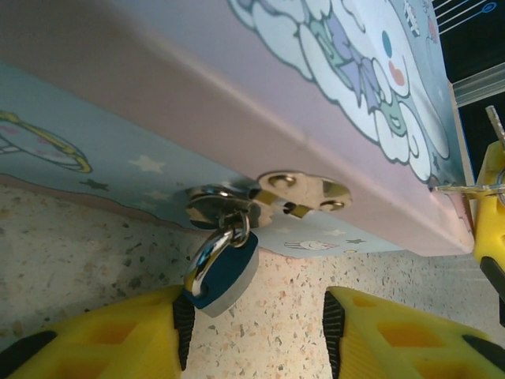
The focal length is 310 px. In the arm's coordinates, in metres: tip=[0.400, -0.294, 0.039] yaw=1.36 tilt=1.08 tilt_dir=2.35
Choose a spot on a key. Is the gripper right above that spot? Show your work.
Key: pixel (458, 189)
Going straight down, the gripper lands at: (203, 301)
Offset right in the picture ≈ 0.027 m
Offset up in the picture ≈ 0.029 m
Picture right, in the arm's axes = (cos(yaw), sin(yaw)) = (cos(1.36), sin(1.36)) = (0.209, 0.978)
Picture up, in the arm's axes = (-sin(yaw), cos(yaw)) = (-0.978, 0.209)
Move = offset right * picture right + offset up * picture up = 0.027 * (0.209, 0.978) + 0.029 * (-0.978, 0.209) = (-0.023, 0.032) m
Target = tip + move = (0.400, -0.294) + (-0.023, 0.032) = (0.377, -0.262) m
Distance to move = sqrt((-0.023)^2 + 0.032^2) = 0.039 m
Lined up (within 0.02 m)? 0.039 >= 0.02, so no
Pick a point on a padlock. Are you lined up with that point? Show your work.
Padlock: pixel (223, 272)
Going straight down, the gripper lands at: (203, 301)
Offset right in the picture ≈ -0.019 m (measured in the arm's xy plane; from this camera angle, the point appears right of the landing spot)
Offset up in the picture ≈ 0.007 m
Picture right, in the arm's axes = (cos(yaw), sin(yaw)) = (cos(1.36), sin(1.36)) = (0.209, 0.978)
Picture up, in the arm's axes = (-sin(yaw), cos(yaw)) = (-0.978, 0.209)
Move = offset right * picture right + offset up * picture up = -0.019 * (0.209, 0.978) + 0.007 * (-0.978, 0.209) = (-0.011, -0.017) m
Target = tip + move = (0.400, -0.294) + (-0.011, -0.017) = (0.389, -0.311) m
Distance to move = sqrt((-0.011)^2 + (-0.017)^2) = 0.02025 m
Lined up (within 0.02 m)? 0.02025 >= 0.02, so no
